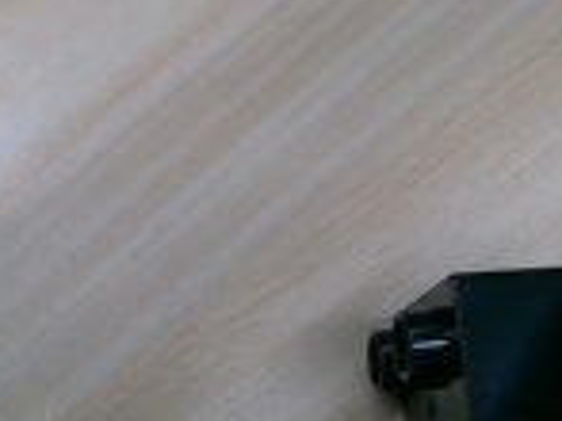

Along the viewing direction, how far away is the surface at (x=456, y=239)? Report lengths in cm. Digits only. 14.1
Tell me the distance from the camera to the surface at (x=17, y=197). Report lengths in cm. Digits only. 13.5
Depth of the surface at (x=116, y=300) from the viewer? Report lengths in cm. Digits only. 13.2
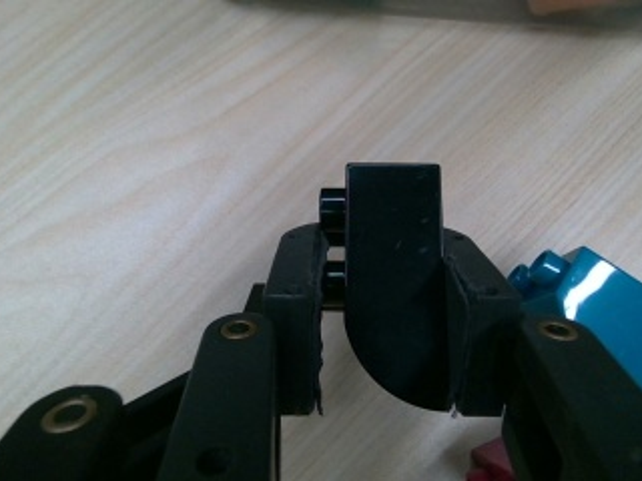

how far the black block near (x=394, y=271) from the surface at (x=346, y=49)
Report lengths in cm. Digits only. 10.8
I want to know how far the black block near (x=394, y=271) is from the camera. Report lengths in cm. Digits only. 9.1
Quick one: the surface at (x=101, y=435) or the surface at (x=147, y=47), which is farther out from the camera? surface at (x=147, y=47)
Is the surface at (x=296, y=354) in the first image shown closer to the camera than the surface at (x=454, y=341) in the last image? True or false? false
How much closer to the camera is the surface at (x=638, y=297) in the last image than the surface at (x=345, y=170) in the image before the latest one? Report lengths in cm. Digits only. 3.8
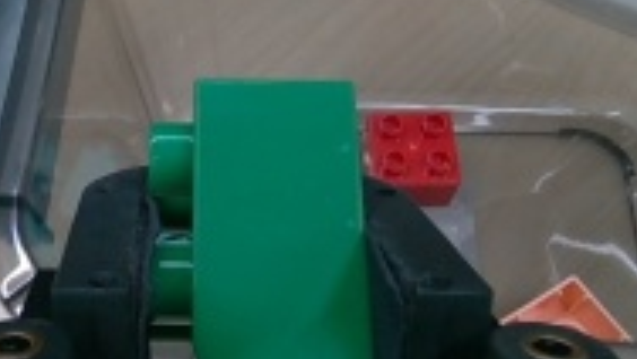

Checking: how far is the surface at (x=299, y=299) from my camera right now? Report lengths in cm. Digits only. 8.6
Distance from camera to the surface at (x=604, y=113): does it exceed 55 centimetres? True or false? false
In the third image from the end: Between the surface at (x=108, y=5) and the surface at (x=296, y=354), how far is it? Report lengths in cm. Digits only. 6.9
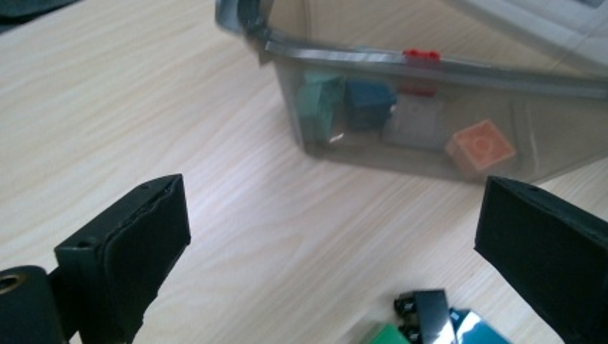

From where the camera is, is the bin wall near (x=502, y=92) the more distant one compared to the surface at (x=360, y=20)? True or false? false
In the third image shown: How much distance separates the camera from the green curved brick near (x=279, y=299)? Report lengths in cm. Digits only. 8.5
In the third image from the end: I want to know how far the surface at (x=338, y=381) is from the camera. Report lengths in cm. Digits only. 13.0
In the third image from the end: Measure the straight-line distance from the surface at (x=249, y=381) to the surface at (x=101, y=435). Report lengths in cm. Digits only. 2.0
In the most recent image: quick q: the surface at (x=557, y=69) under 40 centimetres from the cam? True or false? true
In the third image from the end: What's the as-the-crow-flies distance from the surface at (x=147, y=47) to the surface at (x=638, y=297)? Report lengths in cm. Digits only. 17.9
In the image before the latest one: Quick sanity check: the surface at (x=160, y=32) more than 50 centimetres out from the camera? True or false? false
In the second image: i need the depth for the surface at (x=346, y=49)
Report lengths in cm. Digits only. 16.5
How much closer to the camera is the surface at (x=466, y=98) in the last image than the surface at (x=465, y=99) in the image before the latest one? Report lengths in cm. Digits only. 18.3
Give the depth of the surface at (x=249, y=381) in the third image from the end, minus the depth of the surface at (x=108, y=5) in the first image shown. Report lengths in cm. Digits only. -8.5
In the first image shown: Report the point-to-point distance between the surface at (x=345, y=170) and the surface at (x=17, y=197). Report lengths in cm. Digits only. 5.5
